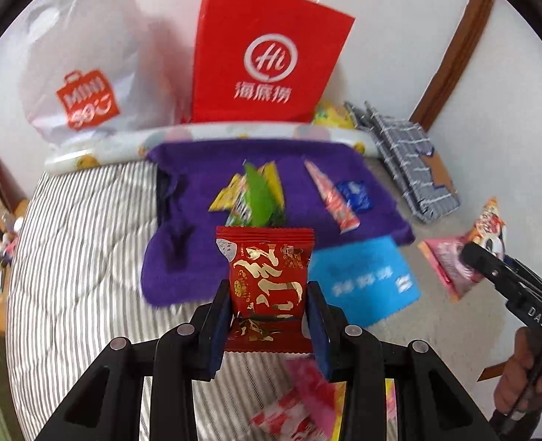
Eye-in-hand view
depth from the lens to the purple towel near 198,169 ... 12.3 in.
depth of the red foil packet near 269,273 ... 4.2 in.
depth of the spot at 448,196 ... 17.5 in.
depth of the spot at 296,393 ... 6.2 in.
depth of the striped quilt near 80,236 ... 8.2 in.
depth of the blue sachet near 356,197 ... 13.2 in.
